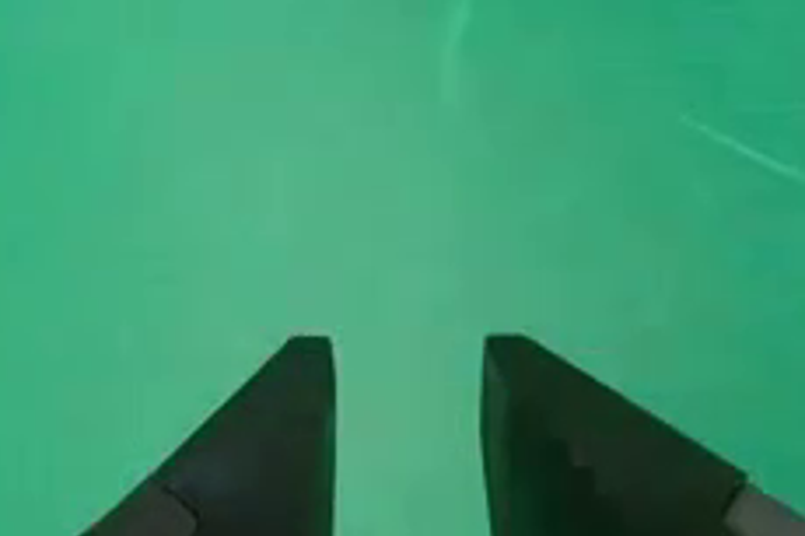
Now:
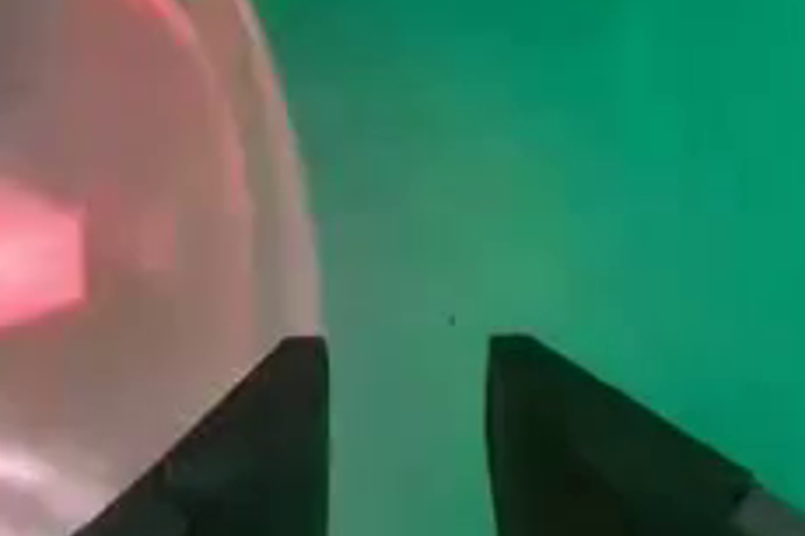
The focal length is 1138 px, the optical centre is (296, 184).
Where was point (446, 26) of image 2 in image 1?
[317, 0]
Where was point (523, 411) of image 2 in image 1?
on the gripper
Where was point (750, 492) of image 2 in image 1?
on the gripper
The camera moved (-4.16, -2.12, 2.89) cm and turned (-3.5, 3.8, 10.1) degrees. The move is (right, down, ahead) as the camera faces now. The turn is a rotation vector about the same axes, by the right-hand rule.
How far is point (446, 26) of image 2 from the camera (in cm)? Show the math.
Same point in image 1: (317, 0)
Lens distortion: small
Without the rotation = (317, 0) rotated by (3.5, -3.8, -10.1) degrees = (202, -66)
Shift in x = 202 - 446 = -244 px
Pixels from centre = 202 - 296 = -94 px
Depth = (focal length · move right - pixels from centre · move ahead) / shift = (1138 · (-4.16) - (-94) · 2.89) / (-244) = (-4734.08 - (-271.66)) / (-244) = -4462.42 / (-244) = 18.3 cm
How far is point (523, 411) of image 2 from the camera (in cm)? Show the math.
Same point in image 1: it moves with the camera, so can't triangulate
Estimated depth ≈ 9.2 cm
